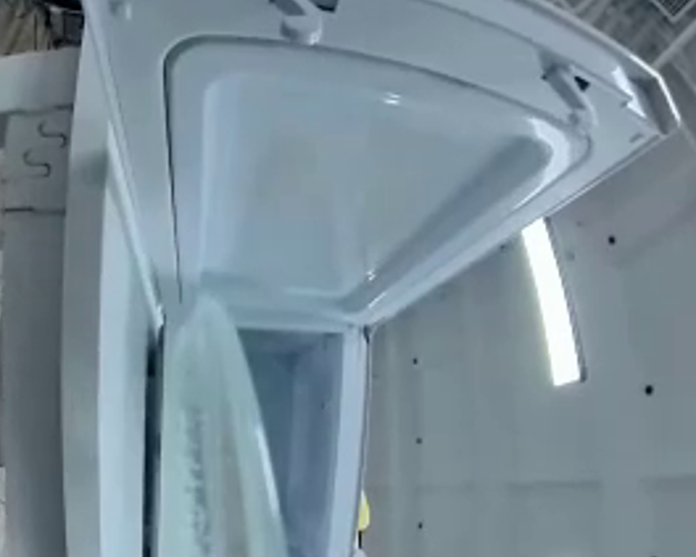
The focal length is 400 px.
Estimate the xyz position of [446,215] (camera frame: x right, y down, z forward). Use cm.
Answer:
(6.3, -4.1, 27.9)

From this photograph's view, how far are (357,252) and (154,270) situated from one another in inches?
6.50

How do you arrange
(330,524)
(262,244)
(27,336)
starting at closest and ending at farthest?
(27,336) < (262,244) < (330,524)

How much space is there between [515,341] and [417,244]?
3.446 m

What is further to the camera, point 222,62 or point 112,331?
point 112,331

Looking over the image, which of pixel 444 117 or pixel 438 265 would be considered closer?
pixel 444 117

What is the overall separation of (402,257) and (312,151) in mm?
138

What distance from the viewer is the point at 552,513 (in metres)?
2.562

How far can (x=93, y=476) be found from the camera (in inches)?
6.64

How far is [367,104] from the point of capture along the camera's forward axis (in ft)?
0.614

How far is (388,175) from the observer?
24.4 cm

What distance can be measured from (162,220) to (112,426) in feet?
0.463

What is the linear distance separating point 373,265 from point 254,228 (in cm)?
11.0

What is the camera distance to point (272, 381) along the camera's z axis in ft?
2.240

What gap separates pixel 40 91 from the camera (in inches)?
8.60

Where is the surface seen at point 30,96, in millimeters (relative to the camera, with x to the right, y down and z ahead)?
(-187, -138, 215)

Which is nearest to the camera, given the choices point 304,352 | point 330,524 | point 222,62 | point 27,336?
point 222,62

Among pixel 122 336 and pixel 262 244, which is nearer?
pixel 122 336

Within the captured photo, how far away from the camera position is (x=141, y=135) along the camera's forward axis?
178 mm

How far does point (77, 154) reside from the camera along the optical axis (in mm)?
203

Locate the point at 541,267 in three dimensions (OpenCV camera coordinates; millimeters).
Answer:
(1228, -116, 2708)

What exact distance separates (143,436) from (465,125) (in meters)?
0.390

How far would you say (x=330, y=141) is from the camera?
21.1cm
